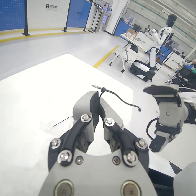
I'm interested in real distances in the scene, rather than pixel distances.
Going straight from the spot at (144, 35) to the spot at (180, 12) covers 4.0 metres.
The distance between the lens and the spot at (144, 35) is 2.0 metres.
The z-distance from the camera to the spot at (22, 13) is 1.5 metres.
